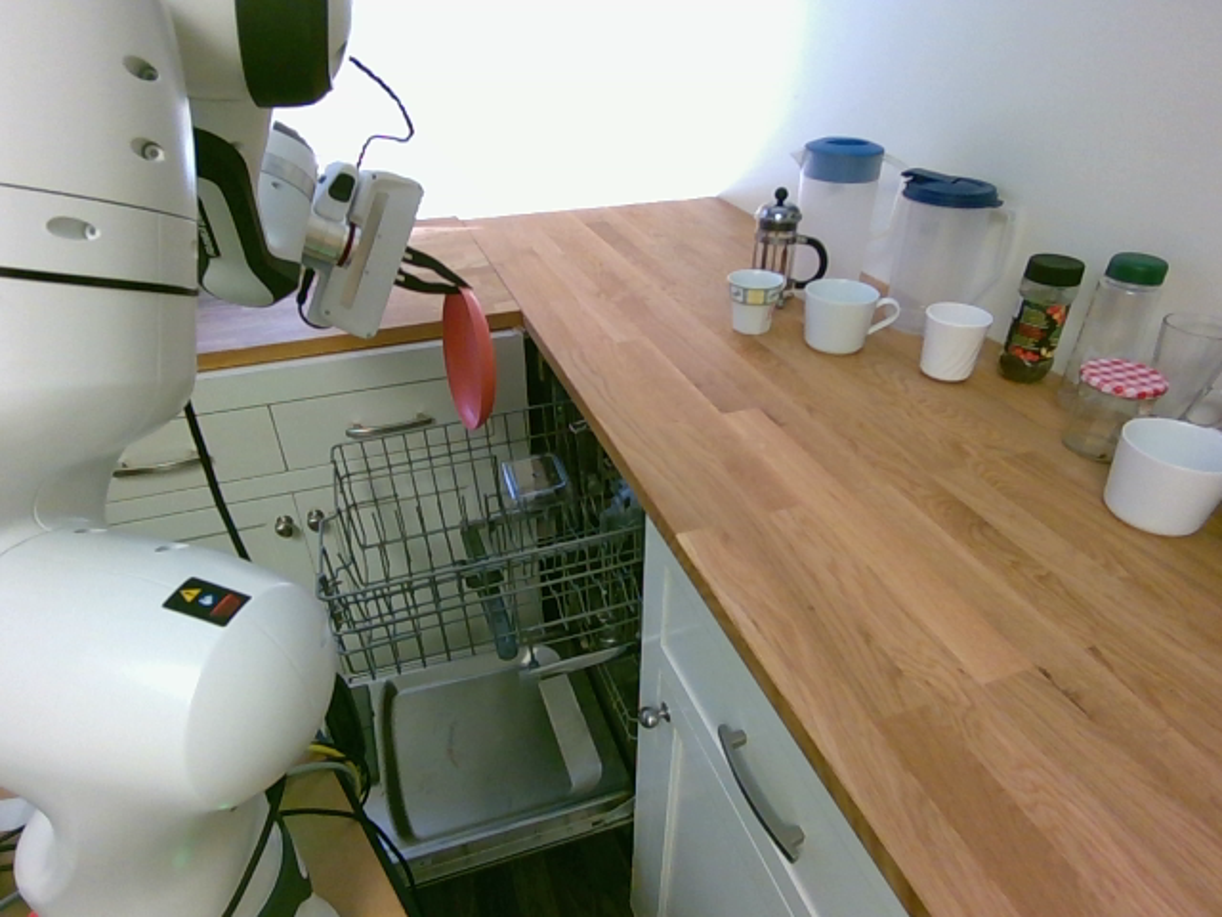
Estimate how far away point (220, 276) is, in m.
0.685
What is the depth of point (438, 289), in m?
0.948
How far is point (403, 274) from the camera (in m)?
0.917
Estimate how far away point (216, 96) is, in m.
0.516
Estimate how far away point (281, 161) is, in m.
0.706
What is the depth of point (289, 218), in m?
0.711
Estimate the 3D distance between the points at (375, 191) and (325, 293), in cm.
13.1
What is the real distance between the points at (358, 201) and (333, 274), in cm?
8.9
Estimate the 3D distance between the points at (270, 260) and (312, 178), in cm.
11.3
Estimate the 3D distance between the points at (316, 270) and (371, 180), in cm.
12.1
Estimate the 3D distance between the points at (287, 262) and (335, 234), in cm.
13.6
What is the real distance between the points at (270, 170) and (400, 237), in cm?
20.4
